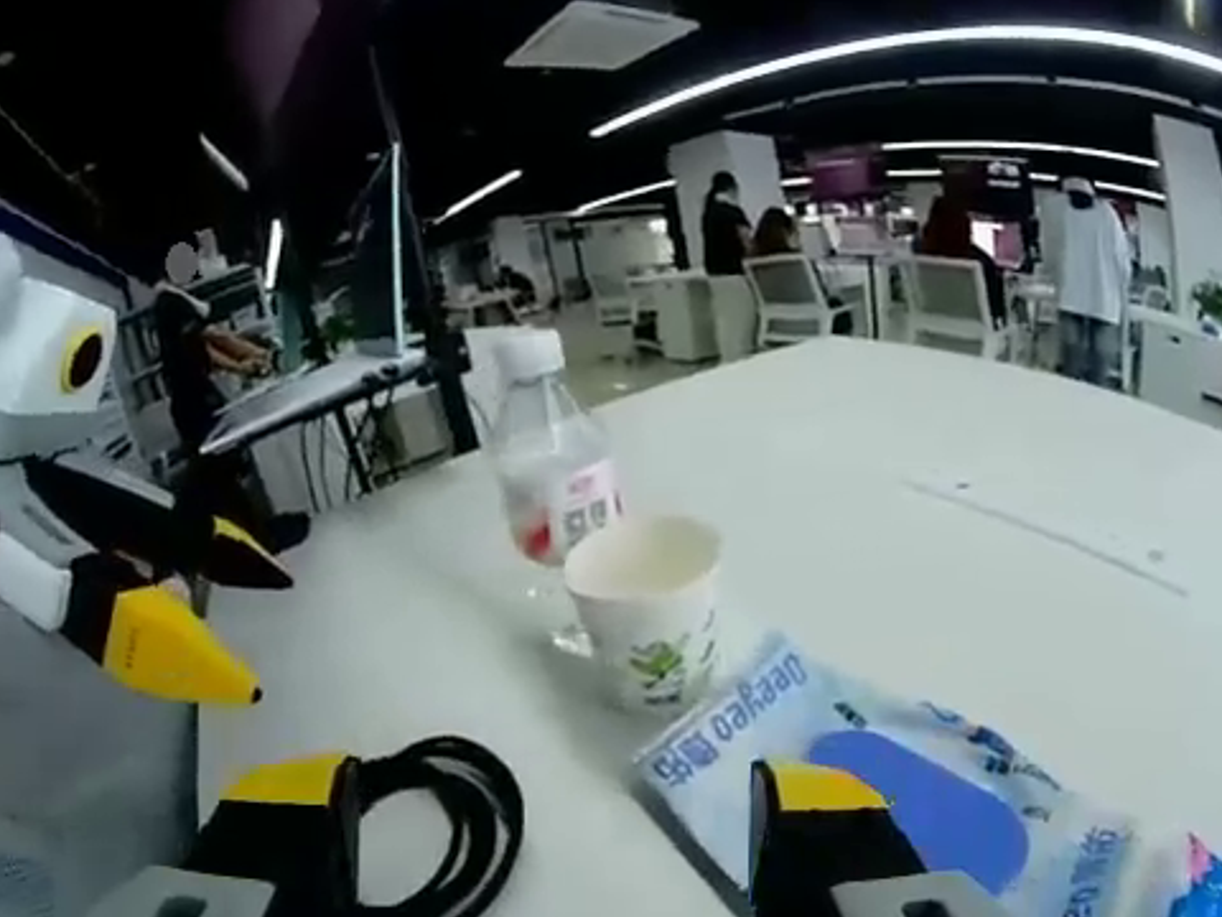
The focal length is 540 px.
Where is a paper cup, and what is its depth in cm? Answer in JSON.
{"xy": [640, 576], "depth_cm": 22.8}
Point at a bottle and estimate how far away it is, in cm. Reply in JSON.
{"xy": [551, 444], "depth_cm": 25.2}
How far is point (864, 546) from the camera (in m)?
0.328
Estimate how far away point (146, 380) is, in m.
3.686
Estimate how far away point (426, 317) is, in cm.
67.7
